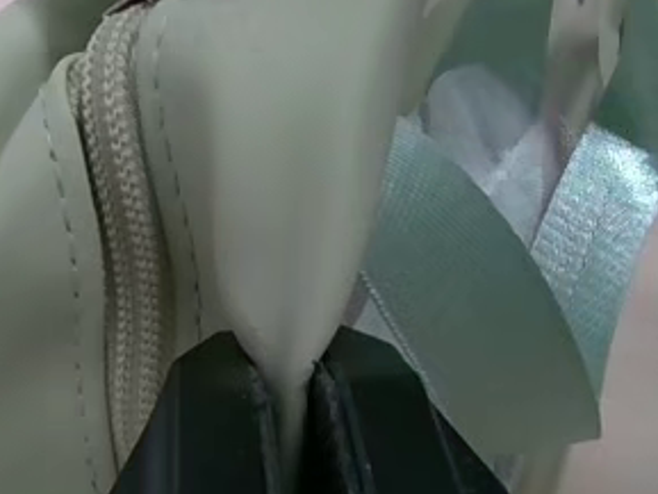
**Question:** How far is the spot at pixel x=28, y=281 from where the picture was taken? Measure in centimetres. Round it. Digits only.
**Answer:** 10

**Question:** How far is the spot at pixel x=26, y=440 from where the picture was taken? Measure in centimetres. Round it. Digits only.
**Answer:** 10

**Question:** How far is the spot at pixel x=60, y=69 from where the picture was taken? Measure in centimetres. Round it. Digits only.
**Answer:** 10

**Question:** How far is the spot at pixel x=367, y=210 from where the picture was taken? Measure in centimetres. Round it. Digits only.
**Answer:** 9

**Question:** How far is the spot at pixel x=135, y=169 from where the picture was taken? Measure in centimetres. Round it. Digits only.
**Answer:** 10

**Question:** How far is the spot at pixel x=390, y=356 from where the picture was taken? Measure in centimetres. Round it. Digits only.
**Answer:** 8

